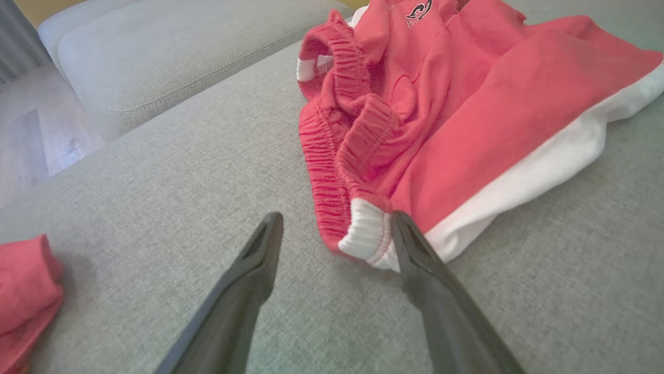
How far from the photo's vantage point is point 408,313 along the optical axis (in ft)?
0.331

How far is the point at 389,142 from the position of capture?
0.137 meters

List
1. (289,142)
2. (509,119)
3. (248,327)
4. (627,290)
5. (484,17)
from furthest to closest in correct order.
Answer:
(484,17) > (289,142) > (509,119) > (627,290) > (248,327)

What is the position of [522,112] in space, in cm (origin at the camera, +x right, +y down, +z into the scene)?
(9.1, -3.6, 13.1)

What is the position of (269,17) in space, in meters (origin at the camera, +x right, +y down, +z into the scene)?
(-0.123, -0.336, 0.559)

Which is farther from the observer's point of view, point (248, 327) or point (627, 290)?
point (627, 290)

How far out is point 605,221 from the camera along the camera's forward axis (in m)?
0.115

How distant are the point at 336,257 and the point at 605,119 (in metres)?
0.153

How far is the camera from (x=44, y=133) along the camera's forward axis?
1.260 metres

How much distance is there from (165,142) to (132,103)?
286mm

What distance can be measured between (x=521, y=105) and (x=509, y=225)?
0.198ft

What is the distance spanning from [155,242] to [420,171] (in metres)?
0.139

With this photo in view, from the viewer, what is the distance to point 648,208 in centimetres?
11.7

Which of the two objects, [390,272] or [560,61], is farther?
[560,61]

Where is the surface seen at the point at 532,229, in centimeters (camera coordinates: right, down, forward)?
(8.7, 1.8, 11.7)

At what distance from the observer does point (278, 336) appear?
102mm

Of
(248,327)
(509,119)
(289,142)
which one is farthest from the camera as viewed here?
(289,142)

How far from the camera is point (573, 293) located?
97 millimetres

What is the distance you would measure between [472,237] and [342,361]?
72 mm

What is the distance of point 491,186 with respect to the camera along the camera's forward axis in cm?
11.9

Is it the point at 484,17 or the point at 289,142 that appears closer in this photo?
the point at 289,142

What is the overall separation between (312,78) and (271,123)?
0.142 feet

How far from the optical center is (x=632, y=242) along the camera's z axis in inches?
4.23
